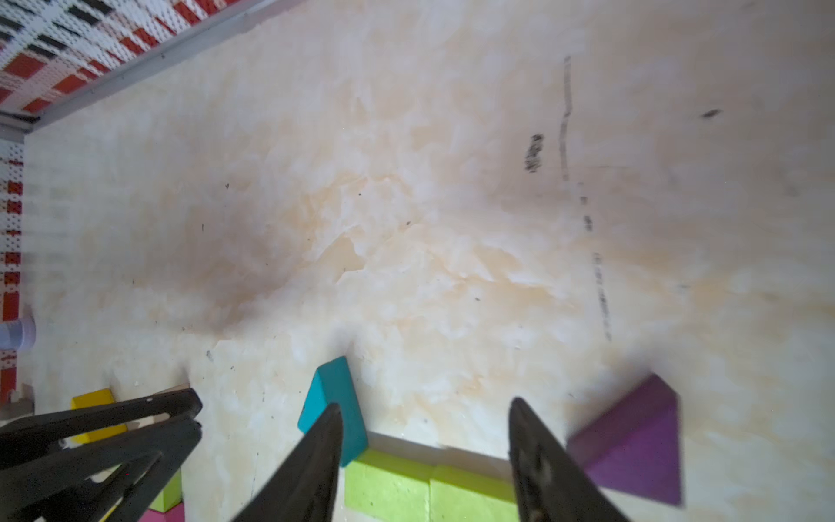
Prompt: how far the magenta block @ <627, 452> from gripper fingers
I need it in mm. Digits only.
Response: 95

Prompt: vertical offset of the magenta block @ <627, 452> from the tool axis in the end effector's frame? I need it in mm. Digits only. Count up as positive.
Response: -36

